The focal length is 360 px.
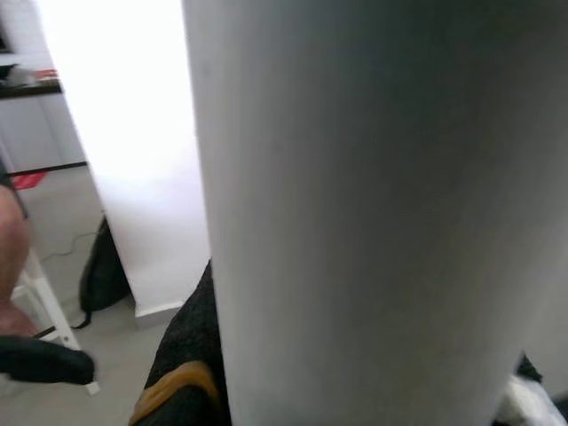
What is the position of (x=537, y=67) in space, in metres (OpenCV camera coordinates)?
(0.028, -0.016, 0.039)

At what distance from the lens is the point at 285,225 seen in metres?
0.049

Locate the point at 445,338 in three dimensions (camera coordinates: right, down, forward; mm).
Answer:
(24, 19, 53)

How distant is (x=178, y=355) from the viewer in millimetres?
64

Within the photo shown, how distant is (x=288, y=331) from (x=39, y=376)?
0.234 meters

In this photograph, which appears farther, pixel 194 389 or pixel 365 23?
pixel 194 389

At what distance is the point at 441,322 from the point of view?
5.2cm

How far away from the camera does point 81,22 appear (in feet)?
2.755

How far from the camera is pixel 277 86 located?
4.4 centimetres

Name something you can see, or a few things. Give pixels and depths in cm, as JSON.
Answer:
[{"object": "leg", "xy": [355, 213], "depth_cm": 4.7}]

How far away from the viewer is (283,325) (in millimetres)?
55

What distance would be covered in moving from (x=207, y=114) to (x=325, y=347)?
4.0cm

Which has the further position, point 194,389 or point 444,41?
point 194,389

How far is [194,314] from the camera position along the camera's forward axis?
6.8 cm

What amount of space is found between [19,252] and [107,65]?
50.1 centimetres

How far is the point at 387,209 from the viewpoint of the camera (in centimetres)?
4.6

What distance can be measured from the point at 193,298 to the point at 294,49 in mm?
52
